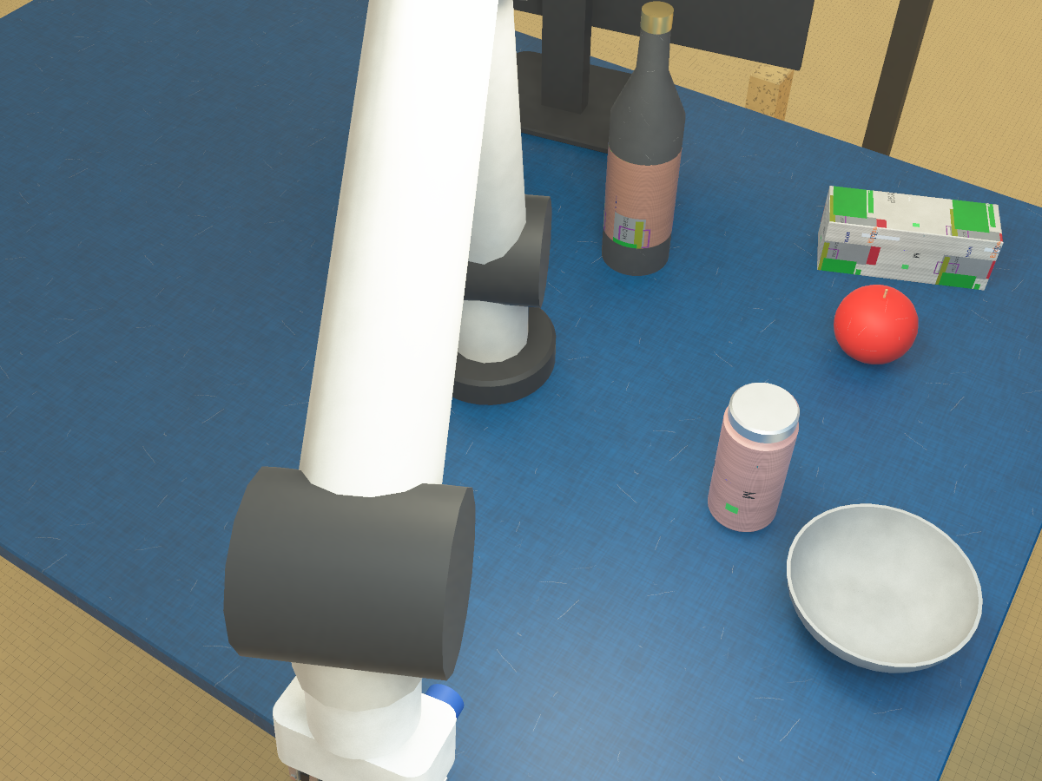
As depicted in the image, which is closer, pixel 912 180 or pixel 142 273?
pixel 142 273

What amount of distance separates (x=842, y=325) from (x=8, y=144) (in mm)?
1039

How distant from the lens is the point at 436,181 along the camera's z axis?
643 millimetres

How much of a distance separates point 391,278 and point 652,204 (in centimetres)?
62.7

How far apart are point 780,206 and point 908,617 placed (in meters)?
0.559

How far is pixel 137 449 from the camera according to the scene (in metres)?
1.106

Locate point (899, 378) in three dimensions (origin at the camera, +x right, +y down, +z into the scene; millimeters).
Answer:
(385, -12, 1166)

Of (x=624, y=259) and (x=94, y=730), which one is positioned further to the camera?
(x=94, y=730)

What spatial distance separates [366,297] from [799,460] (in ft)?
1.972

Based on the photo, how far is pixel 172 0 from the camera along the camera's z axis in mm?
1676

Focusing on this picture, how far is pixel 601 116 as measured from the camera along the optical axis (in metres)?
1.459

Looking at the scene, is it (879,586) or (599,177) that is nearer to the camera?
(879,586)

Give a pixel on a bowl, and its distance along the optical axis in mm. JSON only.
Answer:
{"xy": [883, 587], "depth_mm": 994}

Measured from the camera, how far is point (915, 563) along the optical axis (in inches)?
39.14

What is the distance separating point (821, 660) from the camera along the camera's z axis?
95.2 cm

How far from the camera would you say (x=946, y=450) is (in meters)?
1.102

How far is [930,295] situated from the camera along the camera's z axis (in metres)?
1.248

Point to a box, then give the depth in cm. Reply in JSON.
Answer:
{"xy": [909, 238], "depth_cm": 122.1}

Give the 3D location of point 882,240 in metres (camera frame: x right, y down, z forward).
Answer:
(0.388, -0.161, 1.230)
